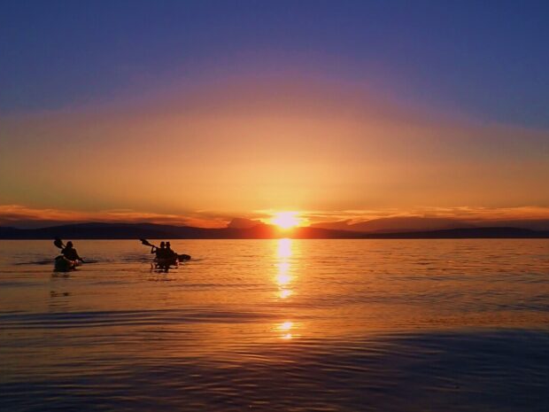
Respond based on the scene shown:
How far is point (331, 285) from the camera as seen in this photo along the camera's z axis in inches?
1747

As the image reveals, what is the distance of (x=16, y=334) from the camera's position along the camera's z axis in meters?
22.0

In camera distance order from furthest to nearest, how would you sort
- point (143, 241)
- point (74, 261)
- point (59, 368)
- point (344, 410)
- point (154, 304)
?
point (143, 241)
point (74, 261)
point (154, 304)
point (59, 368)
point (344, 410)

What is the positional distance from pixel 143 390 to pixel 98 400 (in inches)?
45.4

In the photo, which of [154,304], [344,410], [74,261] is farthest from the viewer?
[74,261]

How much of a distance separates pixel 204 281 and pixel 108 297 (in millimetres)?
14092

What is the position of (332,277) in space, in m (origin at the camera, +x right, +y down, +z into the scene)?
(5.09, 6.30, 53.09)

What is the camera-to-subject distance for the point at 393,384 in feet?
47.1

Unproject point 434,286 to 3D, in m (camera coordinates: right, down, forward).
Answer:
(11.11, 5.61, 41.77)

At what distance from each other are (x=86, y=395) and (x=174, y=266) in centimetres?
5585

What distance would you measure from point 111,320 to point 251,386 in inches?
513

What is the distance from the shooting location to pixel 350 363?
54.4 feet

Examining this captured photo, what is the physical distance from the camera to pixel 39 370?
16.0 metres

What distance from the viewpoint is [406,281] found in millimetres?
47092

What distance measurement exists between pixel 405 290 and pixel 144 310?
18.1 m

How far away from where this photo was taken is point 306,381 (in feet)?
48.2

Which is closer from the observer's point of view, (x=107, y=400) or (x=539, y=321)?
(x=107, y=400)

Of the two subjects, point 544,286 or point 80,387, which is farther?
point 544,286

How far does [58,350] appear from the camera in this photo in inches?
739

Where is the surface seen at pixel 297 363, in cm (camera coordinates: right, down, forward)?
(62, 432, 1666)

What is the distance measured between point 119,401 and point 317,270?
172ft

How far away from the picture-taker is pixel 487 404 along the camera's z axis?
1282 cm

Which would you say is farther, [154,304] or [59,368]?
[154,304]
